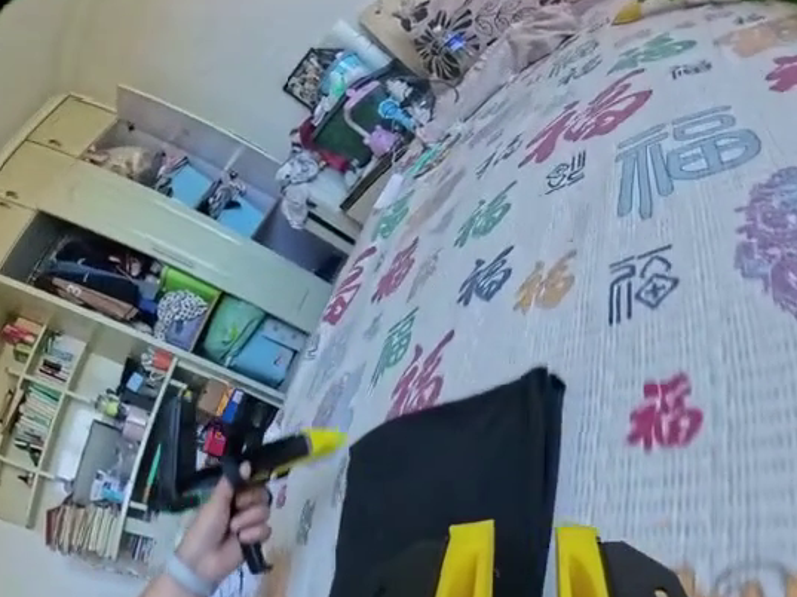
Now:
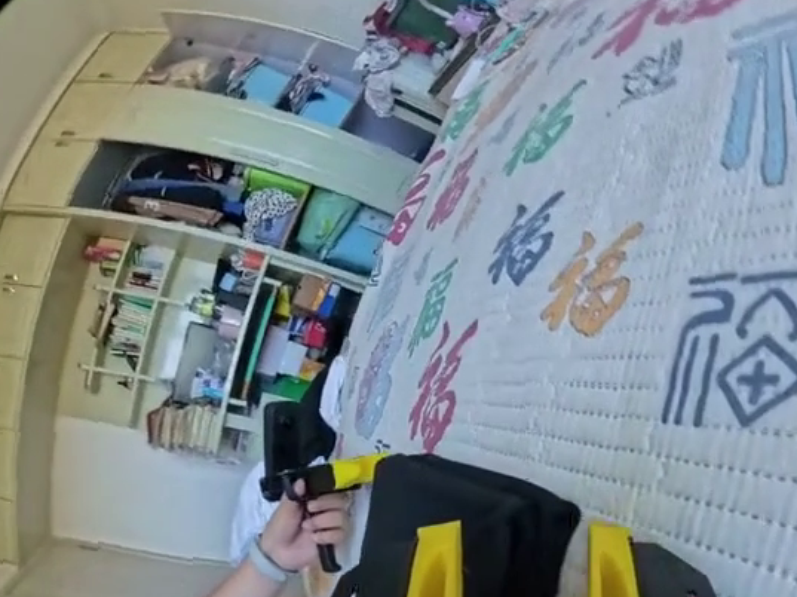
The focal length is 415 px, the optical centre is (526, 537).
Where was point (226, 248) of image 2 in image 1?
[137, 345]
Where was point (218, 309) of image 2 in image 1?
[124, 408]
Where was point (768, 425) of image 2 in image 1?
[665, 303]
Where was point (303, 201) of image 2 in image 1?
[213, 306]
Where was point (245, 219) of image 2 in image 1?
[157, 318]
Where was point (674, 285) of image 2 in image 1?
[601, 270]
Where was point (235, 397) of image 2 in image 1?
[136, 500]
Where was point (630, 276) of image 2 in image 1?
[573, 274]
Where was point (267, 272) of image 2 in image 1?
[174, 374]
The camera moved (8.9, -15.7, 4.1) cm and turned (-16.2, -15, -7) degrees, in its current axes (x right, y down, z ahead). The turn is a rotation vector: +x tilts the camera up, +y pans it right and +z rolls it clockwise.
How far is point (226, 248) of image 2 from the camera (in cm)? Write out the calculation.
Same point in image 1: (137, 345)
Lens distortion: too large to triangulate
Estimated depth ≈ 160.5 cm
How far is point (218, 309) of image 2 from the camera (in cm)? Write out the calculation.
Same point in image 1: (124, 408)
Lens distortion: too large to triangulate
Estimated depth ≈ 178.4 cm
